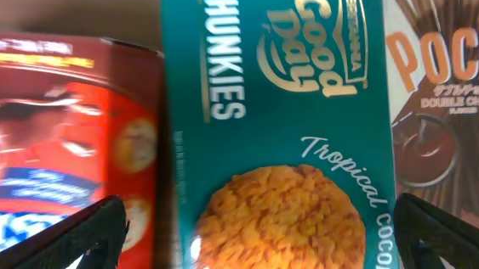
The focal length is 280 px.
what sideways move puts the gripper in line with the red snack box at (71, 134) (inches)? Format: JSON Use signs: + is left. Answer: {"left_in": 2.4}
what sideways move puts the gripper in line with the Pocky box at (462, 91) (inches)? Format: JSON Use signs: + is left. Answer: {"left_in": -3.5}
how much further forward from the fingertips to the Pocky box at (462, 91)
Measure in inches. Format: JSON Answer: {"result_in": 1.6}
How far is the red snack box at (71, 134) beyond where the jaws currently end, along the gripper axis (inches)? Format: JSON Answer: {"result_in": 0.3}
